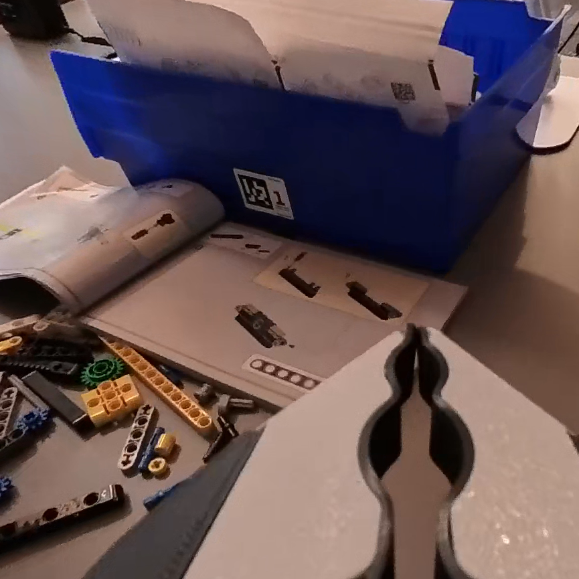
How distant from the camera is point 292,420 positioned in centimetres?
9.8

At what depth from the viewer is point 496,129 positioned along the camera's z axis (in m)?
0.325

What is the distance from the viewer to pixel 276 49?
30.5 cm

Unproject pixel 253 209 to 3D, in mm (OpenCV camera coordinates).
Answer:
(-19, -51, 405)

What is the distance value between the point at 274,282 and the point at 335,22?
0.144 metres

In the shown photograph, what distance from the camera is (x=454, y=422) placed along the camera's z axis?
92mm

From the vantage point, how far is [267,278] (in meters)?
0.356

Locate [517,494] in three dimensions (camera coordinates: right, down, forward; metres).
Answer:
(0.034, 0.031, 0.073)

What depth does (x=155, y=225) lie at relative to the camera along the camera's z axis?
380mm

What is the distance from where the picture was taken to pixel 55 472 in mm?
272

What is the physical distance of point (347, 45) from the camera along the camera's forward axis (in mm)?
279

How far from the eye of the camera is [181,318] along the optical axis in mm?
333

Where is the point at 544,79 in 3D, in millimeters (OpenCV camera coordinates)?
(192, -156, 399)
